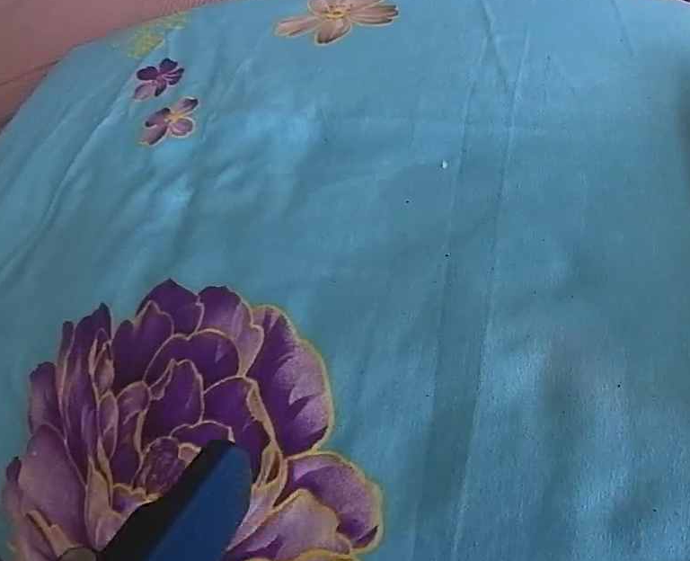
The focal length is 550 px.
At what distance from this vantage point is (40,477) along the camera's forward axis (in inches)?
7.96

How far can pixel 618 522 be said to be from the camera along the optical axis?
14.3 centimetres

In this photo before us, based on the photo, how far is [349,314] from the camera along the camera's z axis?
214mm

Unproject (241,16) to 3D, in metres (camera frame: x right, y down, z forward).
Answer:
(-0.090, -0.201, 0.391)

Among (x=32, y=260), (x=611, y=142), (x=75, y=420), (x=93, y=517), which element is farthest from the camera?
(x=32, y=260)

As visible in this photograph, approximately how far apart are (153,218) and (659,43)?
31.0 cm

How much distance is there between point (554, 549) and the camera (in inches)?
5.70

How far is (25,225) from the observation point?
0.304 meters

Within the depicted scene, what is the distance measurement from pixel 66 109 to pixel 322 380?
321 mm

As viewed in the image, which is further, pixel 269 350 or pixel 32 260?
pixel 32 260

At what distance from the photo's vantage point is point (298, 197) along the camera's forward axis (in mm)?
263

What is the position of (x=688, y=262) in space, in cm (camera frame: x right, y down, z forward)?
(13.7, -0.8, 19.1)

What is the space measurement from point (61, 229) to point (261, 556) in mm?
220

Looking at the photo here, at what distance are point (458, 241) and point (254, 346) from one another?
93 millimetres

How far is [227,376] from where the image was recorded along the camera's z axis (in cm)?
20.9

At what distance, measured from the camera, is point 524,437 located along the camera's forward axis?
169 mm

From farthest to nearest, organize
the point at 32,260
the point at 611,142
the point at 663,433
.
the point at 32,260
the point at 611,142
the point at 663,433

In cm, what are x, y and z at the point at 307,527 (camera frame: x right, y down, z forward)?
(-1.5, 8.1, 17.0)

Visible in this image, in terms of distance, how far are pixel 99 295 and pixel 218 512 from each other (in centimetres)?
18.6

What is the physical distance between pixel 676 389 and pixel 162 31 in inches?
17.29

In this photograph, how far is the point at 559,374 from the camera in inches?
7.03

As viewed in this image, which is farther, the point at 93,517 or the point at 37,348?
the point at 37,348
